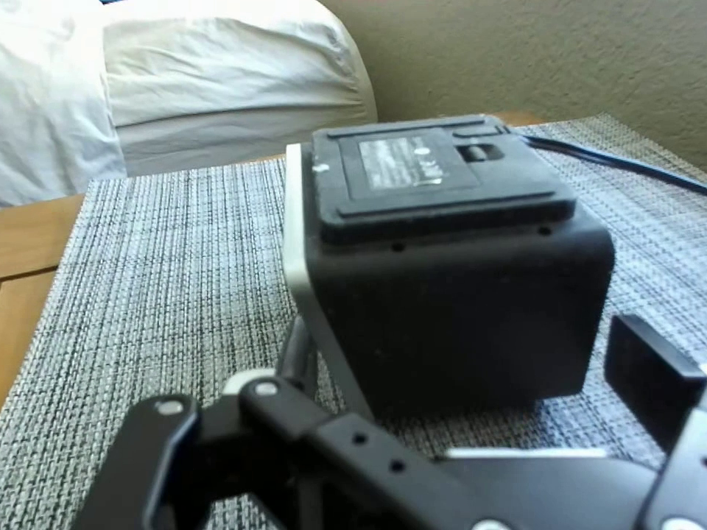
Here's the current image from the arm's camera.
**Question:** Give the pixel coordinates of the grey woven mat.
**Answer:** (136, 258)

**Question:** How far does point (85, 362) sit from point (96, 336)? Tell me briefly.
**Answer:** 13 mm

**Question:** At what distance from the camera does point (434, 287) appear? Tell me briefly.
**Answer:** Maybe 126 mm.

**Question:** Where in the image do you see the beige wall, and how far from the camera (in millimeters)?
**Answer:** (607, 58), 409 mm

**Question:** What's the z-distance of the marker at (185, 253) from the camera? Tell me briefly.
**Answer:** I can't answer that: there isn't a marker in the photo.

